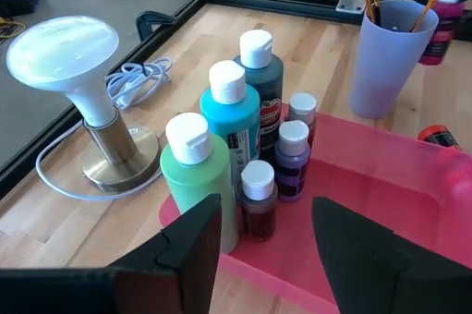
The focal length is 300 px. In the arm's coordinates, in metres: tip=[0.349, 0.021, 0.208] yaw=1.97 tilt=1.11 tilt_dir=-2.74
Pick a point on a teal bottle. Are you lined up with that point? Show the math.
Teal bottle: pixel (232, 115)
Where the gripper would land, going straight down: below the image
Gap right in the image ≈ -0.017 m
Gap up in the image ≈ 0.119 m
Image right, in the arm's axes = (cos(yaw), sin(yaw)) = (cos(1.97), sin(1.97)) = (-0.389, 0.921)
Image up, in the arm's axes = (-sin(yaw), cos(yaw)) = (-0.921, -0.389)
Move = gap right × image right + gap up × image up = -0.017 × (-0.389, 0.921) + 0.119 × (-0.921, -0.389) = (-0.103, -0.062) m
Target = tip + move = (0.349, 0.021) + (-0.103, -0.062) = (0.246, -0.041) m
Length of the move = √((-0.103)² + (-0.062)²) = 0.120 m
Lined up (within 0.02 m)? 0.120 ≥ 0.02, so no
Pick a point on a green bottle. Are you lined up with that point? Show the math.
Green bottle: pixel (196, 186)
Where the gripper would land, going straight down: below the image
Gap right in the image ≈ -0.039 m
Gap up in the image ≈ 0.059 m
Image right, in the arm's axes = (cos(yaw), sin(yaw)) = (cos(1.97), sin(1.97)) = (-0.389, 0.921)
Image up, in the arm's axes = (-sin(yaw), cos(yaw)) = (-0.921, -0.389)
Move = gap right × image right + gap up × image up = -0.039 × (-0.389, 0.921) + 0.059 × (-0.921, -0.389) = (-0.039, -0.059) m
Target = tip + move = (0.349, 0.021) + (-0.039, -0.059) = (0.310, -0.038) m
Length of the move = √((-0.039)² + (-0.059)²) = 0.071 m
Lined up (within 0.02 m)? 0.071 ≥ 0.02, so no
